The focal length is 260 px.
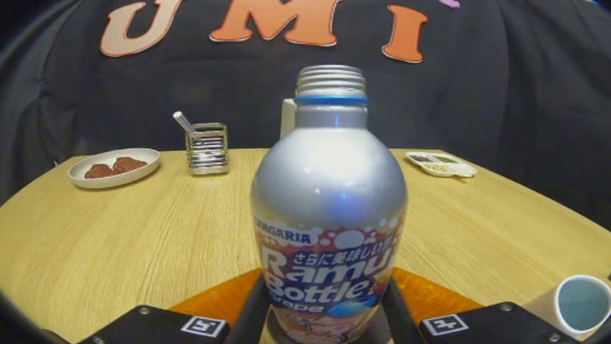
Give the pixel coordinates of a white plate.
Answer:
(114, 167)

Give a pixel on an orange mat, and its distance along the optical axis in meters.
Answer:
(217, 302), 0.097 meters

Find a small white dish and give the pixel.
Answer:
(440, 164)

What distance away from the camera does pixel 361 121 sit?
0.096 m

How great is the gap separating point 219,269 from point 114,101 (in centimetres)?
59.3

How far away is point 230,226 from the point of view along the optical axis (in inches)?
10.31

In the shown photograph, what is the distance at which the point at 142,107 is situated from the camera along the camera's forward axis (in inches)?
20.58

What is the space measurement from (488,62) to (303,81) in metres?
0.865

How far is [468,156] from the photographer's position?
0.761 m

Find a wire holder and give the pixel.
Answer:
[207, 147]

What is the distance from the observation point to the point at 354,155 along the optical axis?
3.44 inches

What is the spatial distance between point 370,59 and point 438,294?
2.144 feet

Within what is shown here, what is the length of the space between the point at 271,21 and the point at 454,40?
0.549 metres

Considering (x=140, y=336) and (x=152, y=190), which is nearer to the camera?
(x=140, y=336)

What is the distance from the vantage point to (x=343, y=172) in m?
0.084

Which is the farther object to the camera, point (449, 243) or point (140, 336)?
point (449, 243)

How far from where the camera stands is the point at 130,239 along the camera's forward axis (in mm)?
219

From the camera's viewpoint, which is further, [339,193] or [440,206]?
[440,206]

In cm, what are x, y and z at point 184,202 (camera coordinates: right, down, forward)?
(-15.8, 4.4, 30.5)

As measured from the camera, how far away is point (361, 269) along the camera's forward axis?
9.0 cm

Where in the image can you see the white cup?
(581, 305)

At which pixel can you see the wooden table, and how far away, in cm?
(108, 243), 20.5 cm

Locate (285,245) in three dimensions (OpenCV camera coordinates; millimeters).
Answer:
(-7, 30, 89)
